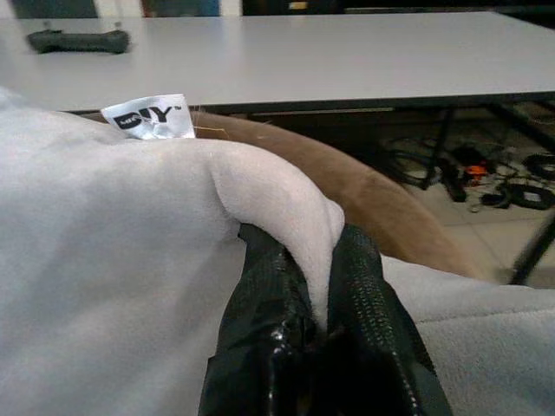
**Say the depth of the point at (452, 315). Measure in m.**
I'd estimate 0.091 metres.

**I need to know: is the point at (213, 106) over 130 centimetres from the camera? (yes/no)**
no

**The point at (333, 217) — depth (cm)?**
It's about 7.9 centimetres away.

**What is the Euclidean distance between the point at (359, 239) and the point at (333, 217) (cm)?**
Straight line: 0.8 centimetres.

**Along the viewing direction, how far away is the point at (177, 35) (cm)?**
Roughly 84.8 centimetres from the viewpoint.

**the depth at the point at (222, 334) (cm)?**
Estimated at 6.2 centimetres.

